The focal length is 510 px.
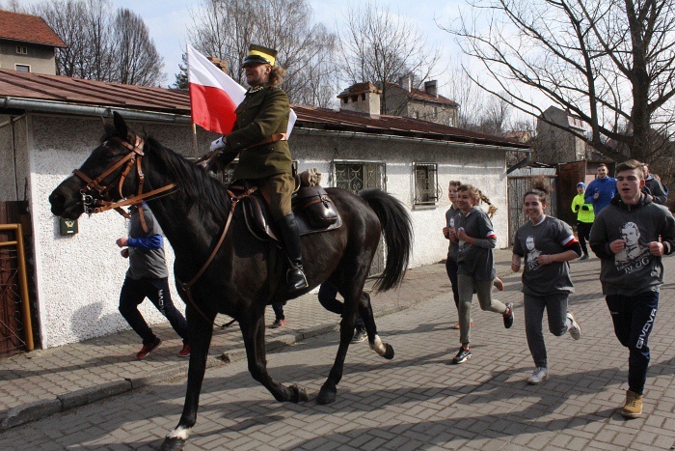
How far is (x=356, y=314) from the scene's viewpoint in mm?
5062

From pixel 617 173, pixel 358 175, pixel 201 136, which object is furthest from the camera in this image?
pixel 358 175

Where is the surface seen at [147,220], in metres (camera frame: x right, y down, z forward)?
(-2.09, -0.05, 5.64)

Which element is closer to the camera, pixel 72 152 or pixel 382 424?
pixel 382 424

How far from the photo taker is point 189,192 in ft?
11.9

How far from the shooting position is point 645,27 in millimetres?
15719

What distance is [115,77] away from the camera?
110ft

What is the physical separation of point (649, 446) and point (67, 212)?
4051 millimetres

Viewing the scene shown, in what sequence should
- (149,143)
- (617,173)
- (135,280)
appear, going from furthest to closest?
(135,280) → (617,173) → (149,143)

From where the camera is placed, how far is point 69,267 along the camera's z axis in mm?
6605

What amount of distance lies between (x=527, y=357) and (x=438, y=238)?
7.64 metres

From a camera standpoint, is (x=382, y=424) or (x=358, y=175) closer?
(x=382, y=424)

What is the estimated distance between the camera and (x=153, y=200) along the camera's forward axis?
3.50 m

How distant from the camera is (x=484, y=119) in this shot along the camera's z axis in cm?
3531

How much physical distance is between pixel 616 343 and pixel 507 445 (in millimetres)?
3144

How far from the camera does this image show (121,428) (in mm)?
4195

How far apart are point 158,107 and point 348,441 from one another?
5266 mm

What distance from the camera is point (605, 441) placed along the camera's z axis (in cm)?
353

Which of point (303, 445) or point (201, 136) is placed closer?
point (303, 445)

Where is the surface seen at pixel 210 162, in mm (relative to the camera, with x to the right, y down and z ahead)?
(-998, -493, 4039)

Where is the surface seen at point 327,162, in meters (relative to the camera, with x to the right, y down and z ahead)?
(-0.20, -1.23, 10.11)

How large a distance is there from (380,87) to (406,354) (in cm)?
2369

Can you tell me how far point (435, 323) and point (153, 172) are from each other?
512cm
